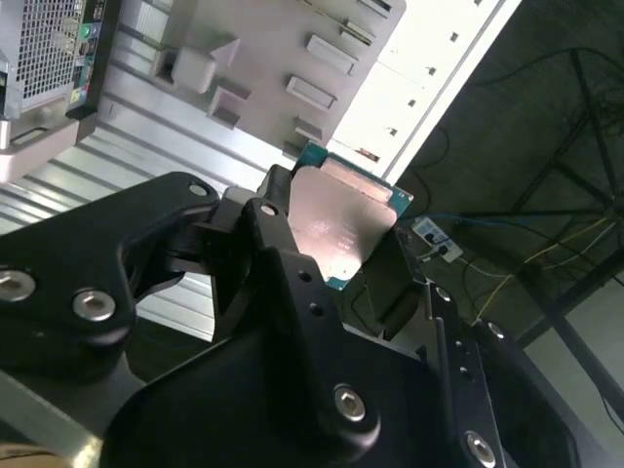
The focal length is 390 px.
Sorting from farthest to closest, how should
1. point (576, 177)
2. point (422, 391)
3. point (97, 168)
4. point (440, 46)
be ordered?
point (576, 177) → point (97, 168) → point (440, 46) → point (422, 391)

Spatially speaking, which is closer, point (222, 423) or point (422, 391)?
point (222, 423)

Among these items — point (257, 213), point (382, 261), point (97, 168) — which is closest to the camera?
point (257, 213)

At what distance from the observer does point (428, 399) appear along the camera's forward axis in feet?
0.261

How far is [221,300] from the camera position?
0.337 feet

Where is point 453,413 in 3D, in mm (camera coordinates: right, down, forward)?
(27, 34, 71)

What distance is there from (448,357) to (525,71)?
4.500 feet

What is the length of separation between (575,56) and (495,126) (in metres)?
0.286

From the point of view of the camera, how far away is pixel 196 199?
3.89 inches

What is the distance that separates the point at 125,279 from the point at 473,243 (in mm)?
1573

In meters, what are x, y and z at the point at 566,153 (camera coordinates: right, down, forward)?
(0.873, -0.267, 1.300)

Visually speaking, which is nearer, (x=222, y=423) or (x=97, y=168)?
(x=222, y=423)

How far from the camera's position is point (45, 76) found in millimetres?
348

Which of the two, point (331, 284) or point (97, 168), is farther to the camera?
point (97, 168)

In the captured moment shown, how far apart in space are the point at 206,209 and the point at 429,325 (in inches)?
2.58

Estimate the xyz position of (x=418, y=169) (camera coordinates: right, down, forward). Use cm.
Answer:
(38.0, -22.1, 135.4)

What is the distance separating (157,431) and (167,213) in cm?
5.0

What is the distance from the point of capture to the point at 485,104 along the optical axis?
123.6 centimetres

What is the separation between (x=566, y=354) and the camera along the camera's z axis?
1.595 metres

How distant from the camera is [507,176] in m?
1.352

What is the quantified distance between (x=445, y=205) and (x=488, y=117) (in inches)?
13.18

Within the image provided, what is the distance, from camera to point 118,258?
0.071 metres

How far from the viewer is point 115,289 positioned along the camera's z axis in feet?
0.214
